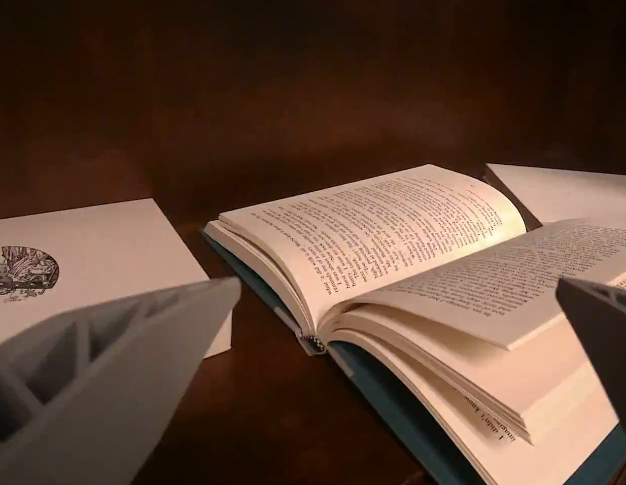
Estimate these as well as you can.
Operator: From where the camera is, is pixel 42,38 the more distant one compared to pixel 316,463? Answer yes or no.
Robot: yes
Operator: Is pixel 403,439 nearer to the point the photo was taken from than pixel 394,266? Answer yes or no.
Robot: yes
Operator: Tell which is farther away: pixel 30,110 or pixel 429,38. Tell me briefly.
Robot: Seen from the camera, of pixel 30,110 and pixel 429,38 the further one is pixel 429,38.
